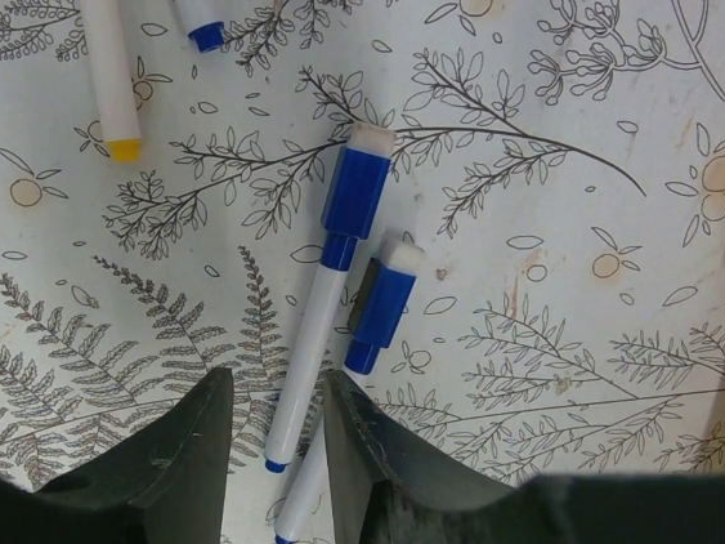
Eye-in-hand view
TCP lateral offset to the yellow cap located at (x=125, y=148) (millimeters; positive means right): -41
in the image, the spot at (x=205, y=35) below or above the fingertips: above
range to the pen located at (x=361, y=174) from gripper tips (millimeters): 61
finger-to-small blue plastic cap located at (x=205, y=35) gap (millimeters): 92
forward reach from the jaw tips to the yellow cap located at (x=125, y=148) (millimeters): 49
